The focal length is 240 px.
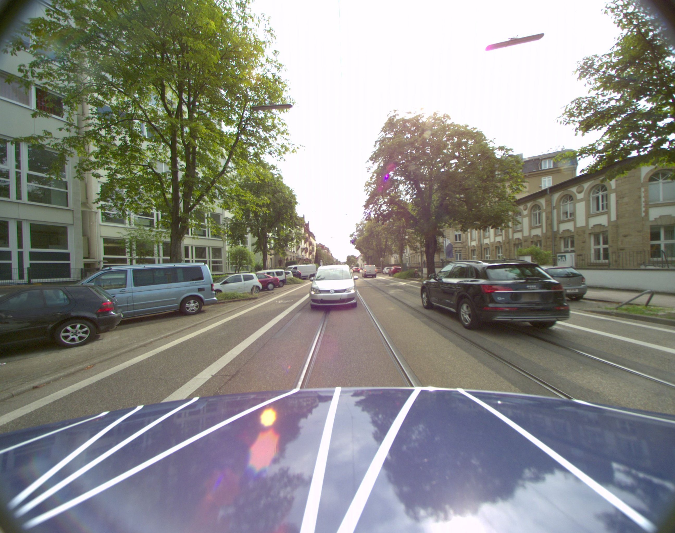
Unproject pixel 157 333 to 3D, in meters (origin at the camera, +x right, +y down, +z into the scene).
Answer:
(-5.19, 1.84, 6.79)

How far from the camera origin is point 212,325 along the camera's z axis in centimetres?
759

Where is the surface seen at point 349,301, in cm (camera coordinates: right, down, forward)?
(38, 116, 846)

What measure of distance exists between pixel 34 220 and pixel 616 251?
33995mm

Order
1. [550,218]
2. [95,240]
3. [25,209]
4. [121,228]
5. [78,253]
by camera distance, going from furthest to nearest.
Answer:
[550,218] → [121,228] → [95,240] → [78,253] → [25,209]

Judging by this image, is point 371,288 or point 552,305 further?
point 371,288

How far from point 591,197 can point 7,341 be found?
29831 mm

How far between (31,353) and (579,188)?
3065 cm

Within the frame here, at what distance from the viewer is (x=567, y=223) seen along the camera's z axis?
19.9 m

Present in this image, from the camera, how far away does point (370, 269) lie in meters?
32.9

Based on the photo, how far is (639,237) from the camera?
50.2 ft

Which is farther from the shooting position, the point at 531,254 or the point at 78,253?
the point at 531,254

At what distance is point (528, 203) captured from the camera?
23.9 m

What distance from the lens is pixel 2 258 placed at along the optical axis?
10541 mm

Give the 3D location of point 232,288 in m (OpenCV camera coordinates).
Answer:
(-6.46, 1.17, 14.47)

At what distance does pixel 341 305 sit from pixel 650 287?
42.4 ft

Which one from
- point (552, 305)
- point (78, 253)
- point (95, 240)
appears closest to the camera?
point (552, 305)

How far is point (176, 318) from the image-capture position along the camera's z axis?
29.8 ft

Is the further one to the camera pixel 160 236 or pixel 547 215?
pixel 547 215

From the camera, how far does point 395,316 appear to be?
776cm

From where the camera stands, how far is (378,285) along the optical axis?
20.6 m

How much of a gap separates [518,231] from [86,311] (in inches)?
1275

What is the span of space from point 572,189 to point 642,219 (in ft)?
16.9
